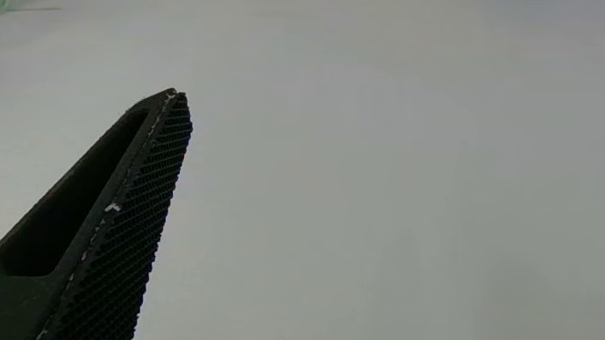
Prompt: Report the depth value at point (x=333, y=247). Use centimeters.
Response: 26.9cm

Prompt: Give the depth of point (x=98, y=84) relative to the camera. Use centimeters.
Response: 38.8cm

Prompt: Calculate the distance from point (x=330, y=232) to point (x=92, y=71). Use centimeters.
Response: 22.2cm

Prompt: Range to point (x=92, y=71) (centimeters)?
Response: 40.0cm

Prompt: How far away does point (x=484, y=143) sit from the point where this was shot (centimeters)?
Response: 31.1cm

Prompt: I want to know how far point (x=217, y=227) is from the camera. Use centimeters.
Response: 28.4cm

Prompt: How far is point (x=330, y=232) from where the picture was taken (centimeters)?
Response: 27.5cm

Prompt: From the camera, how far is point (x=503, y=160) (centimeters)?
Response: 29.9cm

